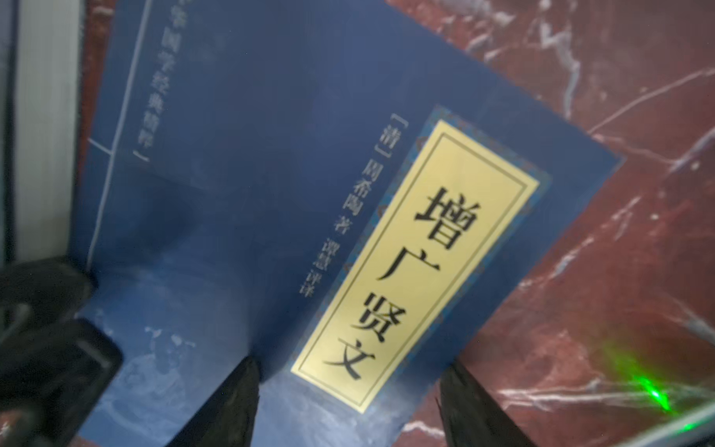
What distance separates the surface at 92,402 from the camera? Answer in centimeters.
about 5.5 cm
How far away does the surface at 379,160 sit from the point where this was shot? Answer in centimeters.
about 7.7 cm
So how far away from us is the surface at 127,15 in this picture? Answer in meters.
about 0.069 m
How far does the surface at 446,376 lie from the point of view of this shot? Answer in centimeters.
about 9.1 cm
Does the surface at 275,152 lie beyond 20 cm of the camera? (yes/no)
no
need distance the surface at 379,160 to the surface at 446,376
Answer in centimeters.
about 7.0 cm
